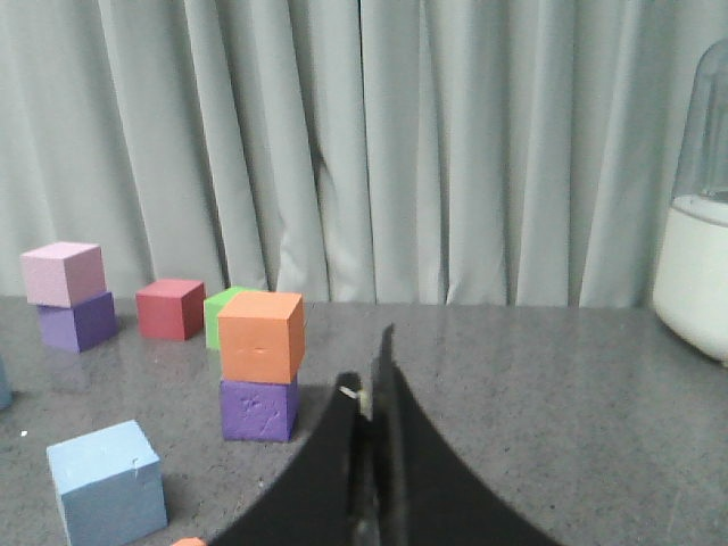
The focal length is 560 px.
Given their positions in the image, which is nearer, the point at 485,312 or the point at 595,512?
the point at 595,512

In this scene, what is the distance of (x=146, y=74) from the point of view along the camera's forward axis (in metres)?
0.738

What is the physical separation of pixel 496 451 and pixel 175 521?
0.267m

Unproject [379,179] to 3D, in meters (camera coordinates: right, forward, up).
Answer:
(0.026, 0.768, 0.111)

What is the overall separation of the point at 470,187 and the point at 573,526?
455 mm

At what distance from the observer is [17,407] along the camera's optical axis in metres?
0.560

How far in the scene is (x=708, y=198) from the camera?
0.666 metres

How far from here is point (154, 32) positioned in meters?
0.729

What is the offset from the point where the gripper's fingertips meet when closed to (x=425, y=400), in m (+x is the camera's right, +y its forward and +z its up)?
(0.064, 0.453, -0.111)

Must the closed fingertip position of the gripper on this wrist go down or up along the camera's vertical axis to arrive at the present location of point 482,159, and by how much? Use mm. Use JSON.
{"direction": "up", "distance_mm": 165}

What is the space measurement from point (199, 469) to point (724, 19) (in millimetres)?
762

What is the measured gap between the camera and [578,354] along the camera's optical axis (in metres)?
0.669

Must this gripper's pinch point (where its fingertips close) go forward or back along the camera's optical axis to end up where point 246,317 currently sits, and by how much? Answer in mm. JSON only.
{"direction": "forward", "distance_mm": 350}

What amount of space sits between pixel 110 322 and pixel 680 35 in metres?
0.798

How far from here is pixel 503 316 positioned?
77.9 cm

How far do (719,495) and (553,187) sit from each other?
16.73 inches

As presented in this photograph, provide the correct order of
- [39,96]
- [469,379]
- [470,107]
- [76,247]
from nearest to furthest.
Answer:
[469,379] < [76,247] < [470,107] < [39,96]

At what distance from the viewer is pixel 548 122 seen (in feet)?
2.384

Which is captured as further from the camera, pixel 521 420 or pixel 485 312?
pixel 485 312

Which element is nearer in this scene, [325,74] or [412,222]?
[325,74]

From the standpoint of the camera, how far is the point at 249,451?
1.606 feet

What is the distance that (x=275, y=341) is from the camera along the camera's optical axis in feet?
1.544

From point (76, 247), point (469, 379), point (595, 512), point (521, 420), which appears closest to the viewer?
point (595, 512)

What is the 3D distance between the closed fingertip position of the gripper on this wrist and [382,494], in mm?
25

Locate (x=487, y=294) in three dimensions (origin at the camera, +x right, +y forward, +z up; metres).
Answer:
(0.186, 0.820, -0.050)

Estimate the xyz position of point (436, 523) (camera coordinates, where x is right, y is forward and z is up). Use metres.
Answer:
(0.009, 0.065, -0.030)

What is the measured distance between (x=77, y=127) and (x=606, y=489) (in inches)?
30.22
